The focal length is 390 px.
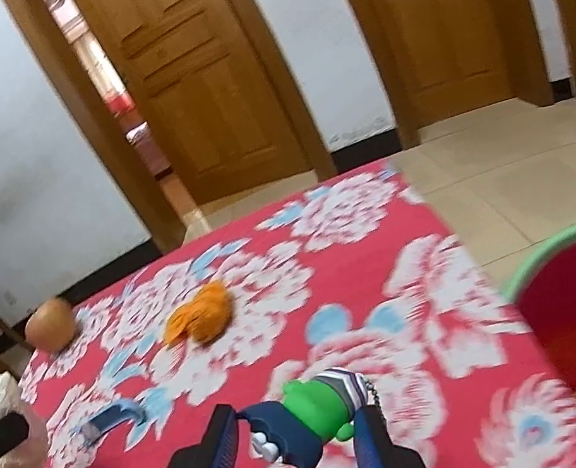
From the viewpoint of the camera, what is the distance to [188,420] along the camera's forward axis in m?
0.237

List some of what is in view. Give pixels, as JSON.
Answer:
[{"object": "bead chain", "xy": [374, 393]}]

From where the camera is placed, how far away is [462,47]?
182.9 centimetres

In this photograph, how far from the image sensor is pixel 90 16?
1.755 meters

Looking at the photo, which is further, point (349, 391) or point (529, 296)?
point (529, 296)

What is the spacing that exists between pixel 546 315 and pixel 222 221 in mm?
1853

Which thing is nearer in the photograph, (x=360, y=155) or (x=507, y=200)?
(x=507, y=200)

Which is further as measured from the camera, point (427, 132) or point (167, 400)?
point (427, 132)

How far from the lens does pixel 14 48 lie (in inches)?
54.14

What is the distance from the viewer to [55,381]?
367 millimetres

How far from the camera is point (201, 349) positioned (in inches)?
11.70

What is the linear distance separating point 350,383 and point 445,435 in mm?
81

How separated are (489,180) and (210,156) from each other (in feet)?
4.826

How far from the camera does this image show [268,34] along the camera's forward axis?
1.550 metres

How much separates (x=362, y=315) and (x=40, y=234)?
2.127m

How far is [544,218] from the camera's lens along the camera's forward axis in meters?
1.046

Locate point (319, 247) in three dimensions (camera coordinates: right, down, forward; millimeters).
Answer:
(29, 12, 349)

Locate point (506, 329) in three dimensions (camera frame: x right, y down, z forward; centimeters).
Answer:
(12.6, 4.9, 19.3)
